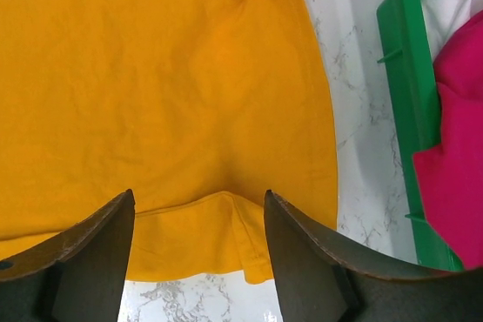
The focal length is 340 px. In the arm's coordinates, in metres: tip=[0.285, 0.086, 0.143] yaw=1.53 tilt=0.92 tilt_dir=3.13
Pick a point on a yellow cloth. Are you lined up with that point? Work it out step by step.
Yellow cloth: at (97, 70)
Spot straight below the gripper: (206, 187)
Gap right in the image ≈ -0.090 m
Gap up in the image ≈ 0.097 m
Image right, in the arm's axes = (cos(yaw), sin(yaw)) = (cos(1.53), sin(1.53)) = (0.041, 0.999)
Image up, in the arm's axes = (-sin(yaw), cos(yaw)) = (-0.999, 0.041)
Move = gap right × image right + gap up × image up = -0.090 × (0.041, 0.999) + 0.097 × (-0.999, 0.041) = (-0.101, -0.086) m
New position = tip + move = (0.285, 0.086) + (-0.101, -0.086) = (0.184, 0.000) m
Length of the move = √((-0.101)² + (-0.086)²) = 0.133 m
Lined up (within 0.02 m)? 0.133 ≥ 0.02, so no
